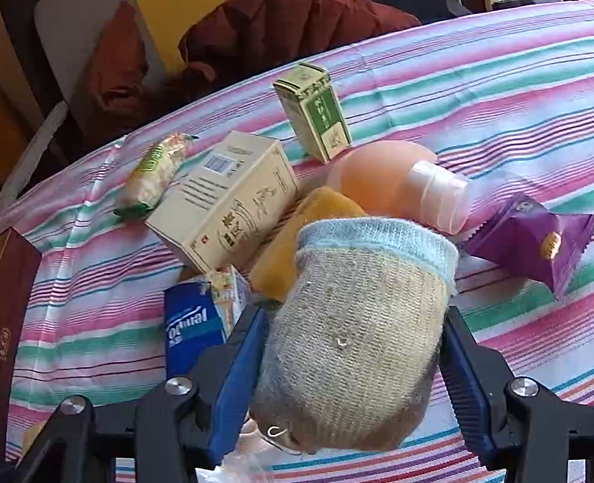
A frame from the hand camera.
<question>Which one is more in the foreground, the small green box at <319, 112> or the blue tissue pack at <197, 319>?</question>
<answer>blue tissue pack</answer>
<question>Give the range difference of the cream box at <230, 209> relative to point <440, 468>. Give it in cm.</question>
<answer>9.5</answer>
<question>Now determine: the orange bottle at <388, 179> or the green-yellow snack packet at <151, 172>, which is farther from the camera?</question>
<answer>green-yellow snack packet</answer>
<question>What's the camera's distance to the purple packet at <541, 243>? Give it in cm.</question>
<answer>14.9</answer>
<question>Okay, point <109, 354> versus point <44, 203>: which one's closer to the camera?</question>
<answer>point <109, 354></answer>
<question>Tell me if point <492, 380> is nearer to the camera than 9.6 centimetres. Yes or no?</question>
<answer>yes</answer>
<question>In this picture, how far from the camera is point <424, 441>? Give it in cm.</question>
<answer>14.8</answer>
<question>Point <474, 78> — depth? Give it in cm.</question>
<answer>28.6</answer>
